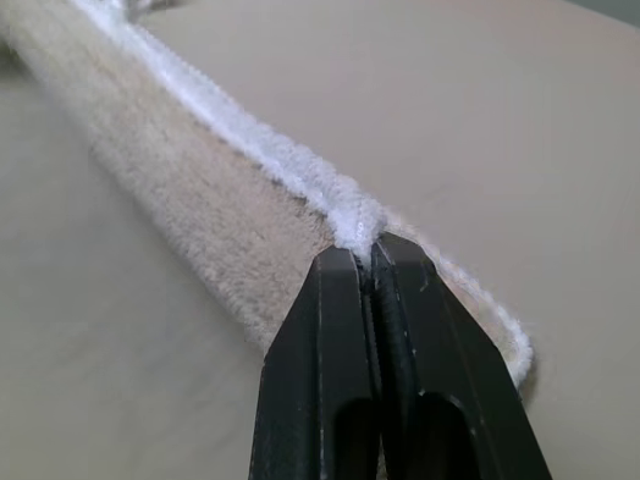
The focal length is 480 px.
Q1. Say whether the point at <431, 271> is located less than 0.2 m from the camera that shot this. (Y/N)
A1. Y

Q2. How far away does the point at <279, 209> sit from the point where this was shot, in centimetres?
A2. 11 cm.

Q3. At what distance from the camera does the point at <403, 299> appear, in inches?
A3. The depth is 3 in.

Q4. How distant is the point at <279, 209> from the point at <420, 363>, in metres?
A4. Somewhere around 0.06 m.

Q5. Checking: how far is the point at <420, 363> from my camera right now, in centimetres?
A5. Roughly 6 cm.

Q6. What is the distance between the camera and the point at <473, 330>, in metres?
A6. About 0.07 m.

